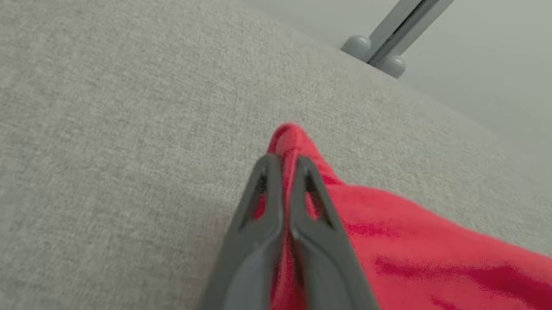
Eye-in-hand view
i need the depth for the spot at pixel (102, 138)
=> about 15.0cm
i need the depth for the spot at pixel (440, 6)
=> about 57.8cm
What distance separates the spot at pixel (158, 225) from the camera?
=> about 13.9cm
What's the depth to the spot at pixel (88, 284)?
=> about 11.9cm
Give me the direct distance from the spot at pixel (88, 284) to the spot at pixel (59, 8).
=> about 12.9cm
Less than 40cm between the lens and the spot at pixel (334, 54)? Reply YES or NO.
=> YES
